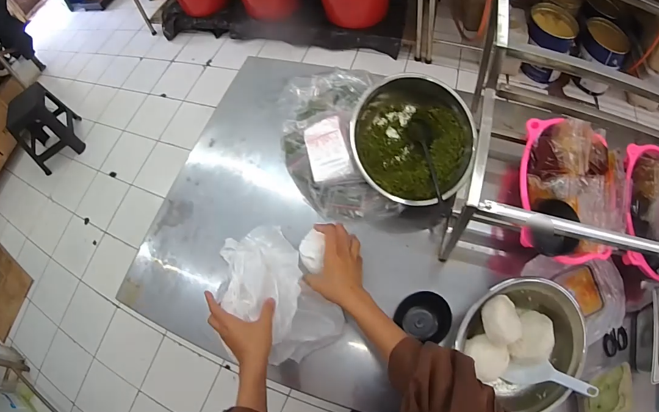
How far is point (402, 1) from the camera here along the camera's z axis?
203.5cm

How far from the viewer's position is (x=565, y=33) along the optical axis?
1477 millimetres

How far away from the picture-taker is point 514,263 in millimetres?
649

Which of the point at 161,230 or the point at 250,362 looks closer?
the point at 250,362

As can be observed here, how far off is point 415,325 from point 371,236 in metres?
0.186

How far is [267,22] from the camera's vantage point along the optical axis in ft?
6.745

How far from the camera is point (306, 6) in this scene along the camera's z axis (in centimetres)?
190.0

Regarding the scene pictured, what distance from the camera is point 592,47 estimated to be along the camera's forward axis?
4.914 ft

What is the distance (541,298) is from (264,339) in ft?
1.514

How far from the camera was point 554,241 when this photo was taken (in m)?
0.504

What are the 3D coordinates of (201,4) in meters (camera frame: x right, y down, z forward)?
(-0.810, -1.288, 2.055)

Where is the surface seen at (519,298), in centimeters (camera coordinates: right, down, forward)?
(33.5, 17.2, 58.5)

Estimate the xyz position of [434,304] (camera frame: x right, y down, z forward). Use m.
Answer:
(0.173, 0.163, 0.584)

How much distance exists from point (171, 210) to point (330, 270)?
0.387 meters

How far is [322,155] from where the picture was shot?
0.694 metres

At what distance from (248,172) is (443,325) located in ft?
1.577

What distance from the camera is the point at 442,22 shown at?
204.2cm

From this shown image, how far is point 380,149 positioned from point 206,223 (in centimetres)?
36.8

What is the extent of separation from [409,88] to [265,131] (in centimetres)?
32.4
